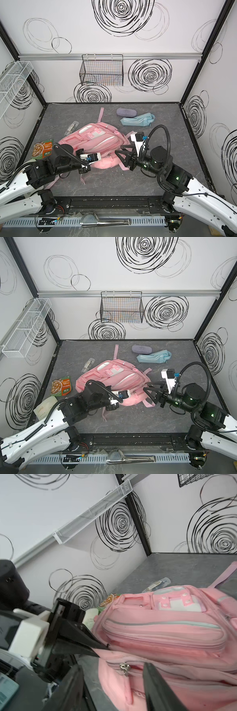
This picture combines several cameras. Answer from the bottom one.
(1) Forward distance along the tool axis, fingertips to the slider seen at (125,667)? Tell me briefly.
Solution: The slider seen at (125,667): 5.1 cm.
(2) With respect to the gripper, is the slider seen at (125,667) located on the left or on the right? Tell me briefly.
Solution: From what I can see, right.
